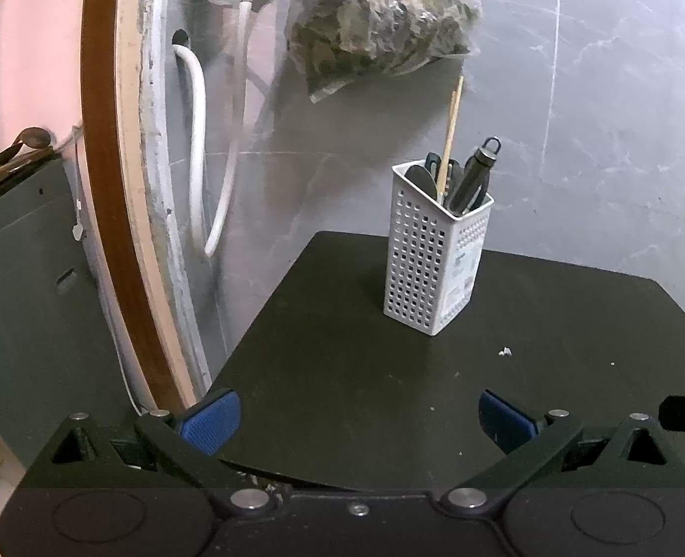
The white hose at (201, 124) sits 44.2cm from the camera.
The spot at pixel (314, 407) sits 30.4cm from the camera.
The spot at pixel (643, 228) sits 51.8cm from the camera.
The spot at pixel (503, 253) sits 60.0cm from the camera.
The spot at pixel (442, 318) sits 39.6cm from the camera.
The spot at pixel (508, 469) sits 6.3cm from the camera.
